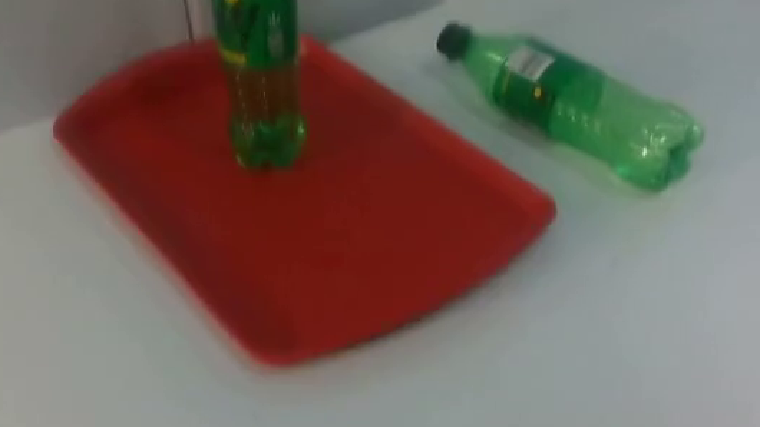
If the camera pans left, will the bottle at pixel (541, 86) drift toward the middle of the frame?
(1) no (2) yes
-> 1
Nudging the bottle at pixel (541, 86) so it sits nearer the image's vertical centre line means moving it which way, right or left?
(1) right (2) left
-> 2
